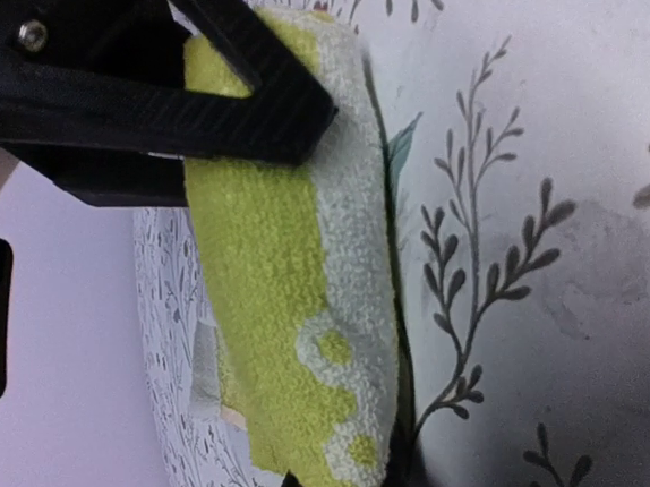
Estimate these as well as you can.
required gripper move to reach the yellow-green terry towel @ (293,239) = Left 0.010 metres, up 0.060 metres and forward 0.003 metres
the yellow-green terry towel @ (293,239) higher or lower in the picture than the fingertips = Higher
